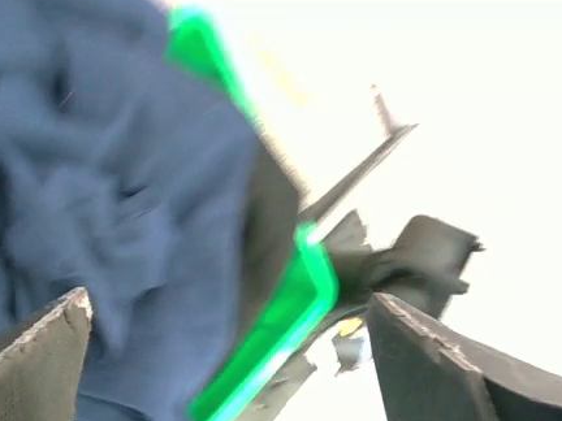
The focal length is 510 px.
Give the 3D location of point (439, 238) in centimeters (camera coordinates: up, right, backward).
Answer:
(-2.2, 12.2, -40.4)

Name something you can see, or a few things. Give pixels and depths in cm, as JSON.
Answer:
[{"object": "blue cloth", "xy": [24, 185], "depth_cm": 19.0}]

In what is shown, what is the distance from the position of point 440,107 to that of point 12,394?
65.9 centimetres

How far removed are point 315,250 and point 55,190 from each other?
0.25 m

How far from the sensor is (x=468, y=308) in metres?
0.76

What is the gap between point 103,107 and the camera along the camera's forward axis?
239 millimetres

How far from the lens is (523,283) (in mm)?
736

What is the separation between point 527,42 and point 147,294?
519 mm

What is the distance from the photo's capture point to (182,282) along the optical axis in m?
0.28

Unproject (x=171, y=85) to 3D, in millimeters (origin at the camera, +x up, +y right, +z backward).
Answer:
(68, -60, -277)

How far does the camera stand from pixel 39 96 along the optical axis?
0.22 metres

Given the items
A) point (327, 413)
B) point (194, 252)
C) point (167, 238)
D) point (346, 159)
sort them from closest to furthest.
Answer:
point (167, 238)
point (194, 252)
point (327, 413)
point (346, 159)

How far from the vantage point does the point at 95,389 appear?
0.670 ft

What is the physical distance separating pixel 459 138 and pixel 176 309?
1.723 ft

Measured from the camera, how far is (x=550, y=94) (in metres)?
0.60

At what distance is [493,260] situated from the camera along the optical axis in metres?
0.74

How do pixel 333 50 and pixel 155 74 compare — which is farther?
pixel 333 50

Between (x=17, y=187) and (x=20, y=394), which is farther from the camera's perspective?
(x=17, y=187)
